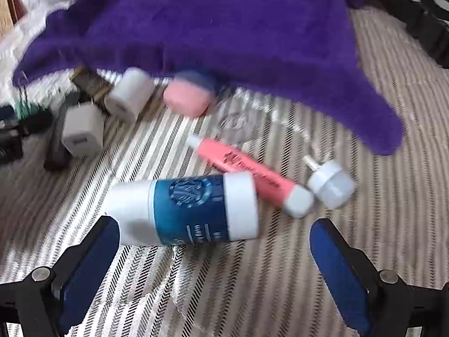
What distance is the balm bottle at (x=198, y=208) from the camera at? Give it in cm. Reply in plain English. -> The balm bottle at (x=198, y=208) lies at roughly 12.9 cm from the camera.
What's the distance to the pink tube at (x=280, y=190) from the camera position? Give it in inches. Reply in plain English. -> The distance between the lens and the pink tube at (x=280, y=190) is 6.0 in.
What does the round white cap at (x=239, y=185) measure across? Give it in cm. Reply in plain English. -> The round white cap at (x=239, y=185) has a width of 1.6 cm.
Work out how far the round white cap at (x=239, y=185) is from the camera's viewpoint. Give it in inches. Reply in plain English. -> The round white cap at (x=239, y=185) has a depth from the camera of 5.2 in.
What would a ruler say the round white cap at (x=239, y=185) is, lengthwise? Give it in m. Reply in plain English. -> The object referred to as the round white cap at (x=239, y=185) is roughly 0.035 m long.
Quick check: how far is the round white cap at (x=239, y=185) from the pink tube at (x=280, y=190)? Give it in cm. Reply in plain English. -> The distance separating the round white cap at (x=239, y=185) and the pink tube at (x=280, y=190) is roughly 3.3 cm.
